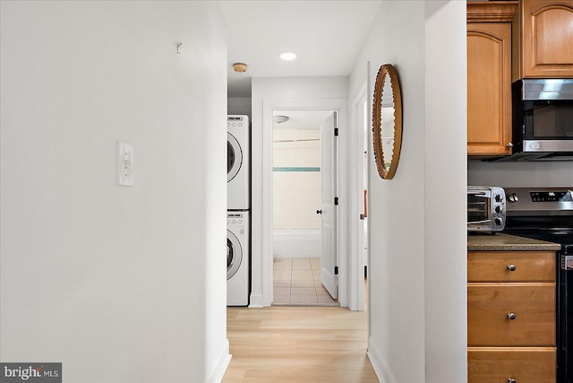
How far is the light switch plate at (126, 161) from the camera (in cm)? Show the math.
Edges: (125, 142), (125, 186)
Real span ≈ 12.5 cm
Apparent span = 186 − 142 = 44 px
Focal length ≈ 380 px
Depth = focal length × real span / apparent span = 380 × 12.5 / 44 = 108.0 cm
